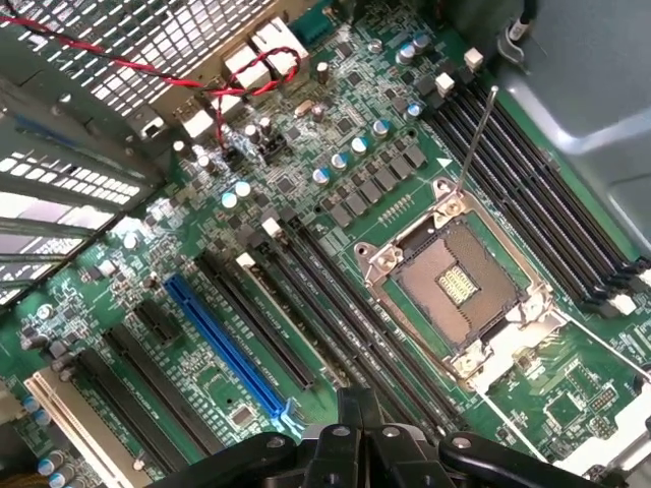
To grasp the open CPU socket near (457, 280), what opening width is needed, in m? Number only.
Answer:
0.091
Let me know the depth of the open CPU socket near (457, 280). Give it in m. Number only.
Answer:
0.219
